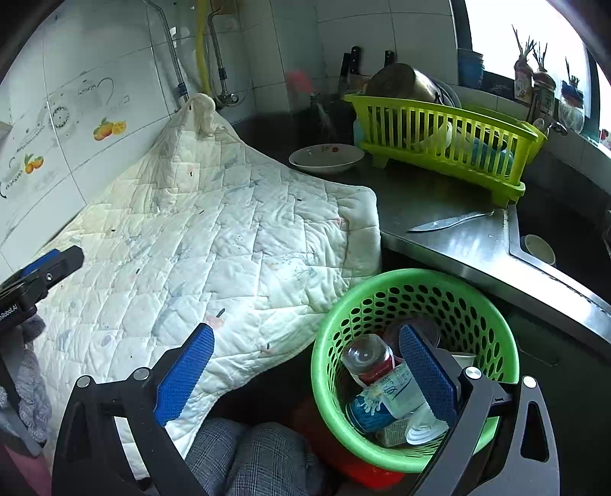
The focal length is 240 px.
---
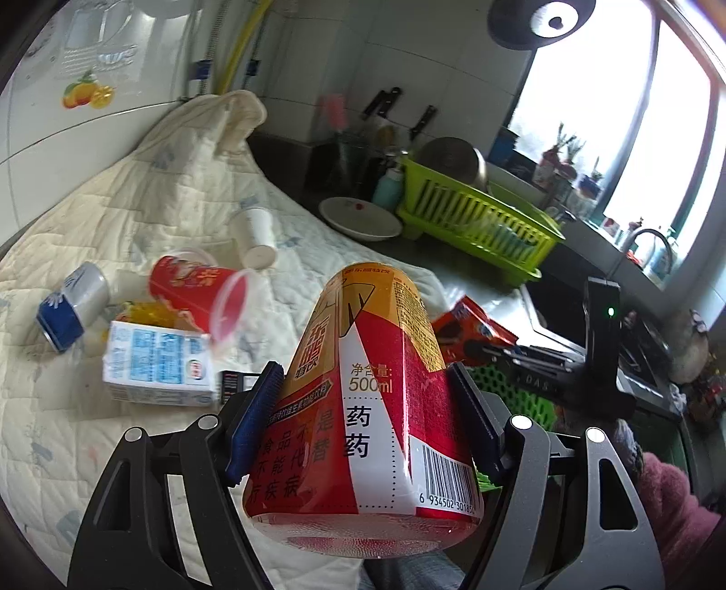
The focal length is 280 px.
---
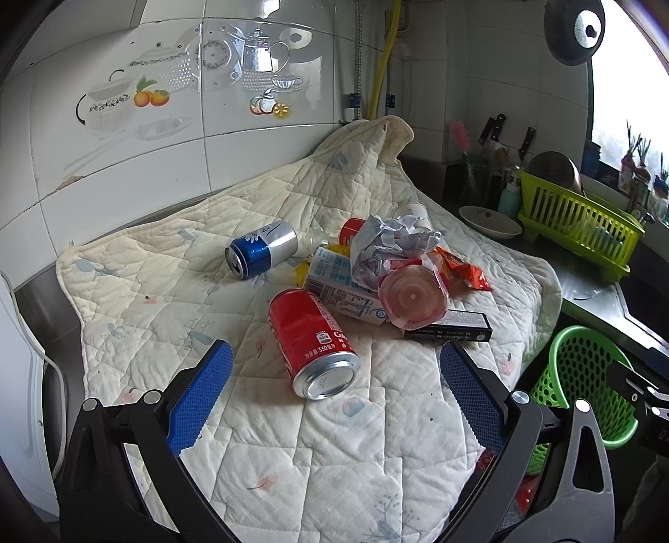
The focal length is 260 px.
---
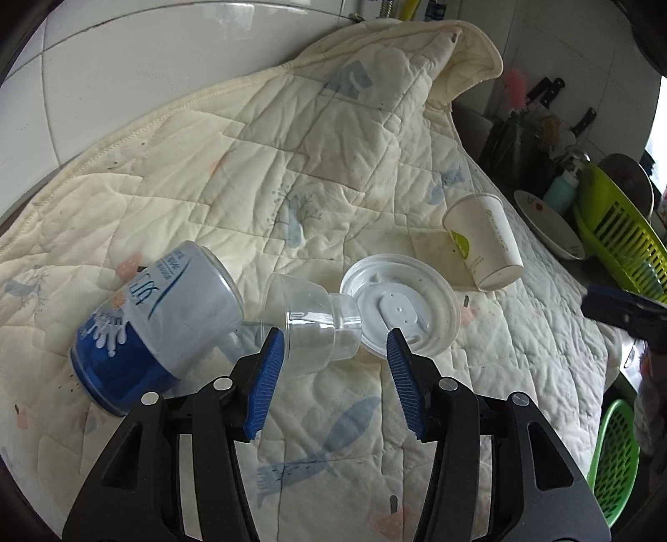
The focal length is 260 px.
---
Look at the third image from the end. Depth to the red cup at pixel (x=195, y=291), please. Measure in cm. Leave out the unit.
23.5

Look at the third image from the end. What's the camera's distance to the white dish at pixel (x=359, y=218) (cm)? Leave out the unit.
62.8

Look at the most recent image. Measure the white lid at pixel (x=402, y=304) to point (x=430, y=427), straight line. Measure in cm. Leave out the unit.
13.9

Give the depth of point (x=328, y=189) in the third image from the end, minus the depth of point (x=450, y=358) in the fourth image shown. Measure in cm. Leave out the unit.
55.7

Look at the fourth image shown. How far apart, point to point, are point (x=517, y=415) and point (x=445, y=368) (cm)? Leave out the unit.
12.2

